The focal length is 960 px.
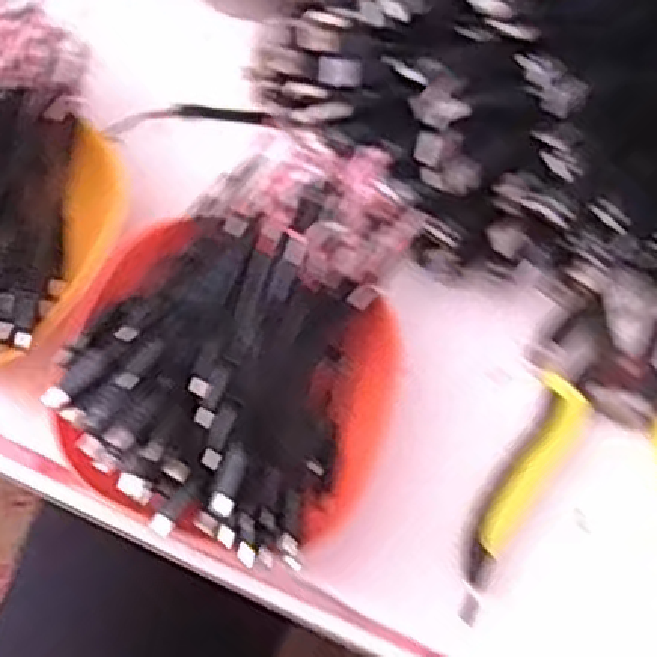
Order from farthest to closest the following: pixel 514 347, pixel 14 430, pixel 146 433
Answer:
pixel 514 347 → pixel 14 430 → pixel 146 433

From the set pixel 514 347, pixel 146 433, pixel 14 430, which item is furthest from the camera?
pixel 514 347

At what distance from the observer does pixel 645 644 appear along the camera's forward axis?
1.396ft

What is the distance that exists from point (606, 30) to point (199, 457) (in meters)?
0.299

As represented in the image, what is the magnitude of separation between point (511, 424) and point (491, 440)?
12 millimetres

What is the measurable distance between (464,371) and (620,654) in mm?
137

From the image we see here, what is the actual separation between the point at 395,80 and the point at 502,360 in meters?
0.144

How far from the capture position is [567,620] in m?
0.426

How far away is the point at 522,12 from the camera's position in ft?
1.601

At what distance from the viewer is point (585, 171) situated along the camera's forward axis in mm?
460

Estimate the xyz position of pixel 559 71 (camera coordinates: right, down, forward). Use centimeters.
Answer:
(10.7, -12.0, 47.2)

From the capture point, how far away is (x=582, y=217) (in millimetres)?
442

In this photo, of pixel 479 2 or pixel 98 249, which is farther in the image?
pixel 479 2

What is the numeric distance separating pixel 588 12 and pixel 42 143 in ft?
0.911

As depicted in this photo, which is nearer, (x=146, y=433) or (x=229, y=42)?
(x=146, y=433)

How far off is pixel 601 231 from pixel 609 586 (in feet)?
0.509

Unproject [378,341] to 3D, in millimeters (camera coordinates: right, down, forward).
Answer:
(21, 6, 418)

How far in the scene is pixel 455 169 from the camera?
1.469 feet

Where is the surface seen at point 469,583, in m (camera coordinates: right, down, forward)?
(0.059, 0.108, 0.417)

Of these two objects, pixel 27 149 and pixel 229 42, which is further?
pixel 229 42

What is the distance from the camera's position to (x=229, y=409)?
37.5 centimetres

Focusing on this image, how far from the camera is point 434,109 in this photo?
0.451m

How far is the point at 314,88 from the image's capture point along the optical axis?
18.46 inches
